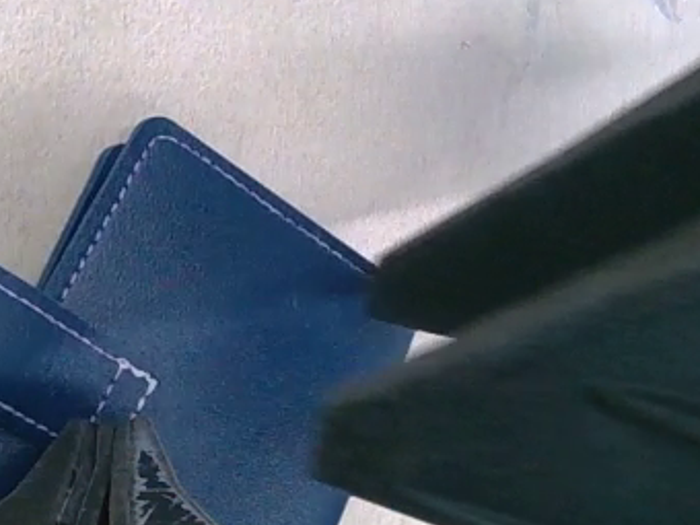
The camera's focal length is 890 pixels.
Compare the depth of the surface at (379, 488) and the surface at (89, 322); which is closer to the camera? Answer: the surface at (379, 488)
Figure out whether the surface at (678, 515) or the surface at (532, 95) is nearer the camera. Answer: the surface at (678, 515)
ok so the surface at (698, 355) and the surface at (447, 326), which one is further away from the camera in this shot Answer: the surface at (447, 326)
